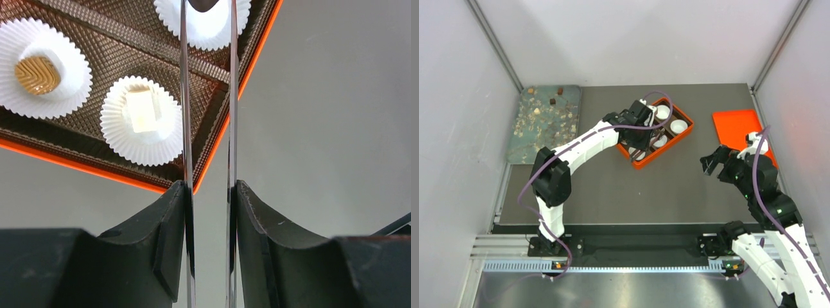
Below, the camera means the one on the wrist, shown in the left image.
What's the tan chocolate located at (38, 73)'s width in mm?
Somewhere near 30 millimeters.
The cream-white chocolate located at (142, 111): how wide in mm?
About 22 millimeters, judging by the image.
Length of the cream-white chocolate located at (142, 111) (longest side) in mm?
About 35 millimeters, I think.
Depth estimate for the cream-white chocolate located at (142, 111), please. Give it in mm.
About 210 millimeters.
